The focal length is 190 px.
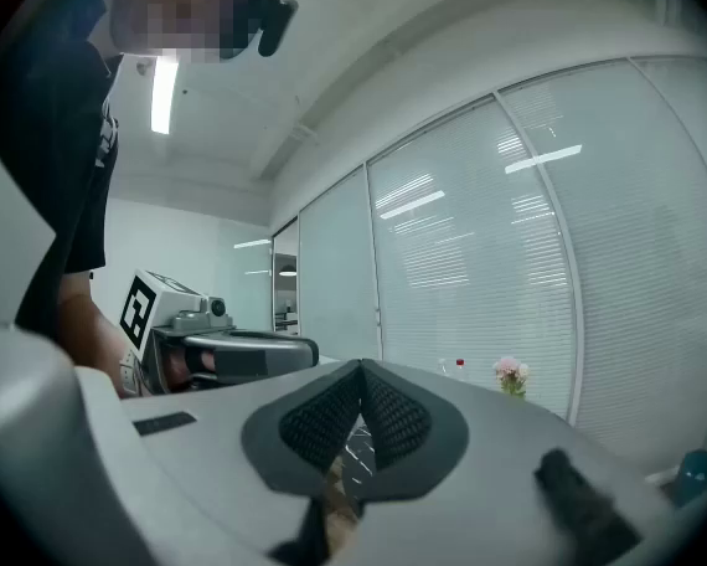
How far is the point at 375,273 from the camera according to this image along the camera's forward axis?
132.2 centimetres

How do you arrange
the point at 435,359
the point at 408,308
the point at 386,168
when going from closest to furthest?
the point at 435,359 < the point at 408,308 < the point at 386,168

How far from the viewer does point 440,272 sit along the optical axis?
1000 millimetres

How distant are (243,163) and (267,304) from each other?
8.001 ft

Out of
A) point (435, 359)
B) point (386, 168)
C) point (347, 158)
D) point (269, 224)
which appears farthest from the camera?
point (269, 224)

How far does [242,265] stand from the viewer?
2.59 m

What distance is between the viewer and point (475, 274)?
866 mm

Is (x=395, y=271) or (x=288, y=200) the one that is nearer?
(x=395, y=271)

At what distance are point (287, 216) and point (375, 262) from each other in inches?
68.12

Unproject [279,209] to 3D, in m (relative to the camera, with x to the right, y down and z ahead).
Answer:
(-1.155, -1.132, 2.670)

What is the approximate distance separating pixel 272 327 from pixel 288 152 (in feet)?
9.11

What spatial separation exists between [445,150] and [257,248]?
2.79m

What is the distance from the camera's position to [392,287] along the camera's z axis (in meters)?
1.23

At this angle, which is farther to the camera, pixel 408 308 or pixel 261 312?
pixel 261 312

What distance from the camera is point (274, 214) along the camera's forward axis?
2803mm

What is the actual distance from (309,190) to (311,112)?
1139 millimetres

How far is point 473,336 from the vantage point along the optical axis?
0.86m

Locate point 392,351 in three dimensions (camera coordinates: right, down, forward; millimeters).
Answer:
(258, 463, 1208)

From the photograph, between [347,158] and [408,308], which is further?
[347,158]

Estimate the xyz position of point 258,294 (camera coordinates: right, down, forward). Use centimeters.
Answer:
(-143.9, 19.3, 269.0)

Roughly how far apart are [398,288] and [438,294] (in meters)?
0.27

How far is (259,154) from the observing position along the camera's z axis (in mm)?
2304

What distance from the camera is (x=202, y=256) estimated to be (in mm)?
2245
